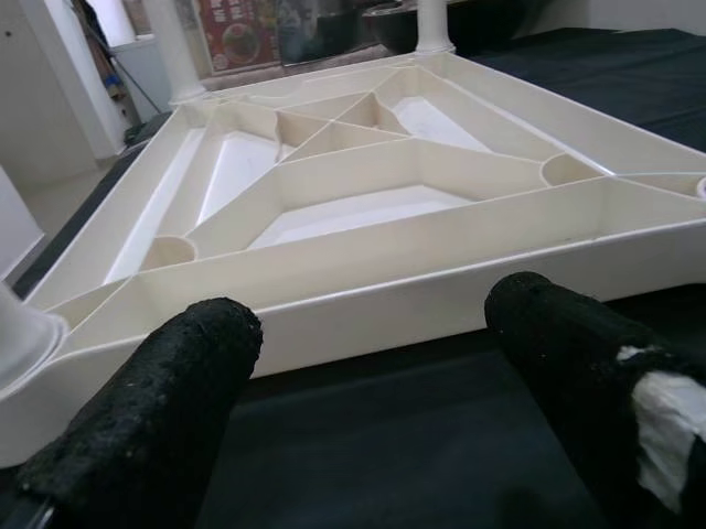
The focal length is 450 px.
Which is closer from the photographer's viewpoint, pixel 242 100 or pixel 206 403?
pixel 206 403

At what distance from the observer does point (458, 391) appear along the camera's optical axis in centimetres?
14.6

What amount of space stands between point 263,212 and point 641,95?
37.4 centimetres

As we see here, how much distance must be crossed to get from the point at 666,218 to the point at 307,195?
0.179m

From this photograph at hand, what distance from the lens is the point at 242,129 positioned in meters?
0.449

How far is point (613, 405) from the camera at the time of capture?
0.212 ft

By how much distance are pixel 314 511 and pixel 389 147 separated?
197 millimetres

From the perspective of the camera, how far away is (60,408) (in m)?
0.131

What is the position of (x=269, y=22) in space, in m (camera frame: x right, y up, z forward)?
(-0.202, 0.567, 1.037)

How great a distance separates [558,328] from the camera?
0.077m

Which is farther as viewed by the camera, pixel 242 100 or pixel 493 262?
pixel 242 100

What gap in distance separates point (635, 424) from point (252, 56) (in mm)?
1176

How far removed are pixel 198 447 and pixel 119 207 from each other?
0.770 feet

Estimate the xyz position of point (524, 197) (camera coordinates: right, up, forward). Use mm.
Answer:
(61, 25, 163)

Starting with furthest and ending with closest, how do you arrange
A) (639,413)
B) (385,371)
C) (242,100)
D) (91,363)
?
(242,100)
(385,371)
(91,363)
(639,413)

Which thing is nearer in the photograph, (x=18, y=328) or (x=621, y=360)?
(x=621, y=360)

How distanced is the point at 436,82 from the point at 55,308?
0.373 meters

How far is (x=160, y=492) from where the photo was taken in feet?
0.195

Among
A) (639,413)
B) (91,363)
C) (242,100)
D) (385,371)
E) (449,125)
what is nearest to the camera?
(639,413)

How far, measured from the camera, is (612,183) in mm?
168

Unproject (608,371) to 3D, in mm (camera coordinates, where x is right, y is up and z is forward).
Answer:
(37, -15, 65)

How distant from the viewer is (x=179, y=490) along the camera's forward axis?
0.210ft

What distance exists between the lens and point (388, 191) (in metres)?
0.272
